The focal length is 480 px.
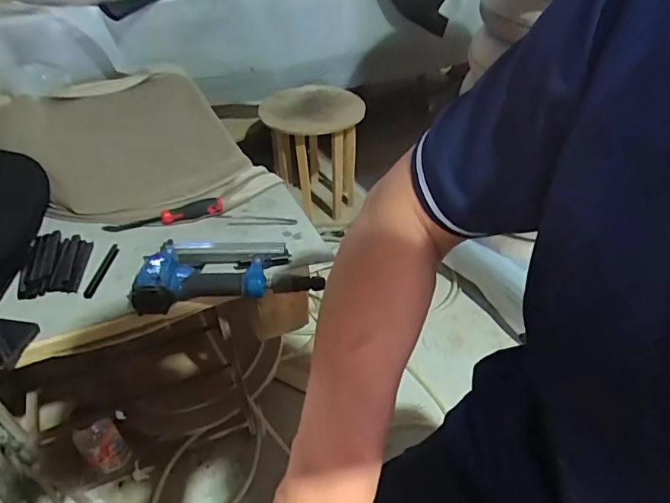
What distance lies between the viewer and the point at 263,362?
3.320 ft

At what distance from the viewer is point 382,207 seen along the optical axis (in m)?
0.385

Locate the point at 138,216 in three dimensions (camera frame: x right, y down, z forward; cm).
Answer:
(-34.2, -6.0, 84.1)

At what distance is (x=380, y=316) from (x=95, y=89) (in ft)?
4.260

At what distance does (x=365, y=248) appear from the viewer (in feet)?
1.194

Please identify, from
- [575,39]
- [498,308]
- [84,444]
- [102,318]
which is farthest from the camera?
[498,308]

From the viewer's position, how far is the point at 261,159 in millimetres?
1547

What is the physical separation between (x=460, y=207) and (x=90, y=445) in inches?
34.08

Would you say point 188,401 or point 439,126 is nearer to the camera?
point 439,126

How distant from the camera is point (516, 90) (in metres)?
0.297

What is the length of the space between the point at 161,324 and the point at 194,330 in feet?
0.959

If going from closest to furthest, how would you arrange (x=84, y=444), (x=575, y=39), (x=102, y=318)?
(x=575, y=39) < (x=102, y=318) < (x=84, y=444)

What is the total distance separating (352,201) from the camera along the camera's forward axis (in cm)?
159.5

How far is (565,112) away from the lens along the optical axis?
0.271 metres

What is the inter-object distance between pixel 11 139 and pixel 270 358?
2.739 ft

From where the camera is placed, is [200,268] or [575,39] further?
[200,268]

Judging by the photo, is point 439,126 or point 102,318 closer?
point 439,126

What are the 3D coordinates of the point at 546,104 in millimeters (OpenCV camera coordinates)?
(123, -85, 280)

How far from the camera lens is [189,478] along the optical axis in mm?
1000

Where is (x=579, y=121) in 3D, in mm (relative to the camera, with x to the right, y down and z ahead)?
(136, -72, 267)

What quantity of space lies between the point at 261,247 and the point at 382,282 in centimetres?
40.3

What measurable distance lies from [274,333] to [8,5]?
4.477 feet

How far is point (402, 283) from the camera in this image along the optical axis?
0.364m
